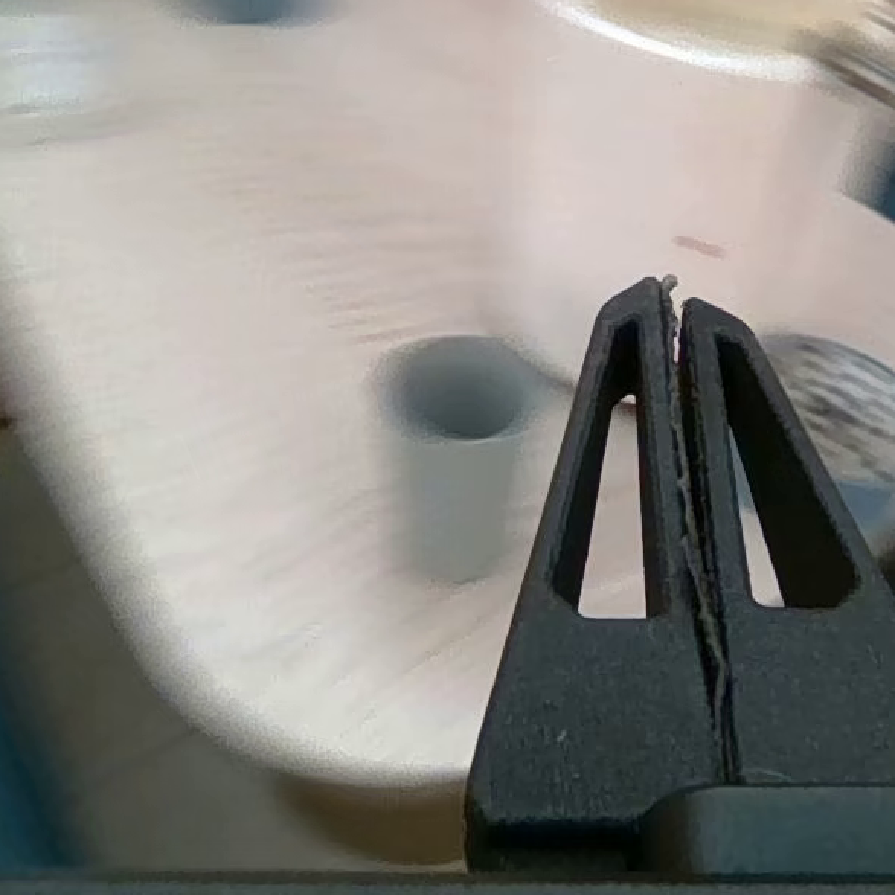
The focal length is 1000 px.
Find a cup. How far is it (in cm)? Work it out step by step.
Pixel: (459, 386)
Edge pixels: (459, 337), (459, 583)
Apparent span = 583 − 337 = 246 px
True span ≈ 13.1 cm
Depth = focal length × true span ÷ apparent span = 1000 × 13.1 ÷ 246 = 53.3 cm
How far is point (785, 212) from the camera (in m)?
0.544
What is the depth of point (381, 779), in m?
0.442
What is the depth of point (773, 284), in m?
0.578
